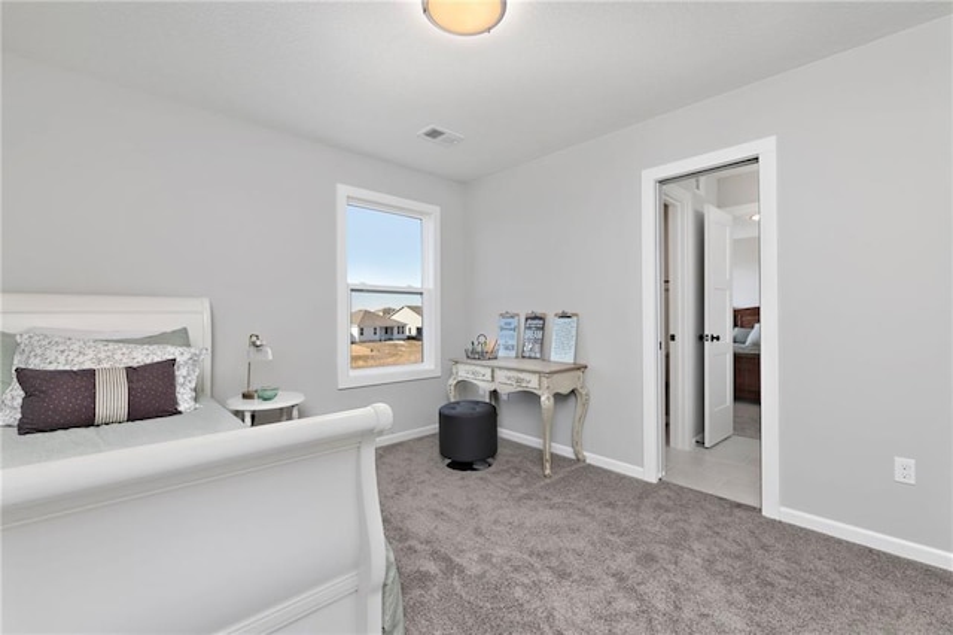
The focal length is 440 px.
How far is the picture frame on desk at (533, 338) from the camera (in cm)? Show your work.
Opposite edges: (535, 312), (531, 359)
True span ~ 39.5 cm
Apparent span = sqrt((535 - 531)**2 + (359 - 312)**2) = 47 px
Depth = focal length * true span / apparent span = 440 * 39.5 / 47 = 369.8 cm
